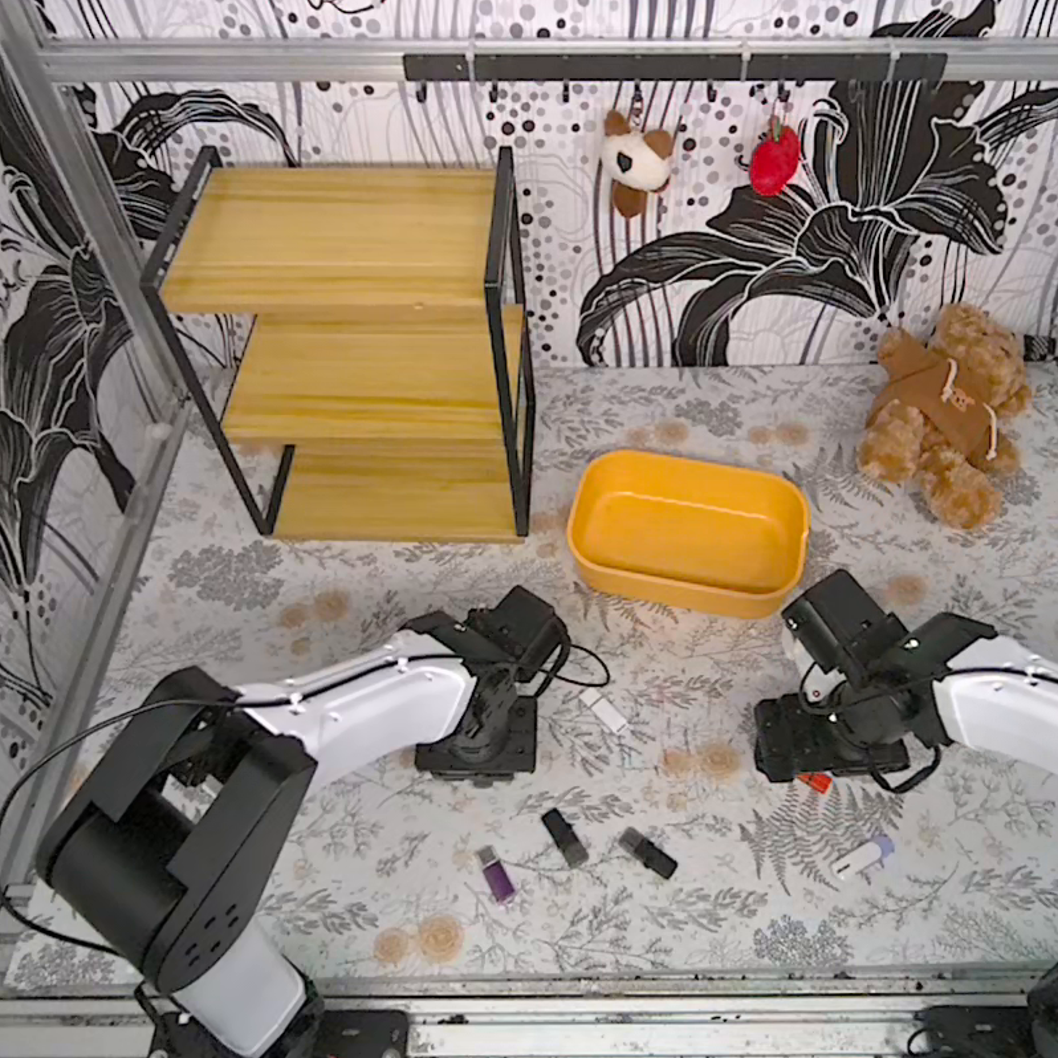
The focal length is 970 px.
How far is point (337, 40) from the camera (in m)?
0.94
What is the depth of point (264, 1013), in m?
0.62
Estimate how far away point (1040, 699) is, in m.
0.56
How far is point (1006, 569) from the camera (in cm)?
105.2
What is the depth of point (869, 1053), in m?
0.76
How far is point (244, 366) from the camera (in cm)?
100.8
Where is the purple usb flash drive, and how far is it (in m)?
(499, 878), 0.845 m
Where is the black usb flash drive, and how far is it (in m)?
(570, 845), 0.859 m
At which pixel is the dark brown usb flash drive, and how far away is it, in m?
(663, 865), 0.850 m
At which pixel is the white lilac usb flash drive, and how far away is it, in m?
(879, 849), 0.852 m
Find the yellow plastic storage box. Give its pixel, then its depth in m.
(702, 534), 1.074 m
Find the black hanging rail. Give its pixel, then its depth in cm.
(419, 66), 92.3 cm
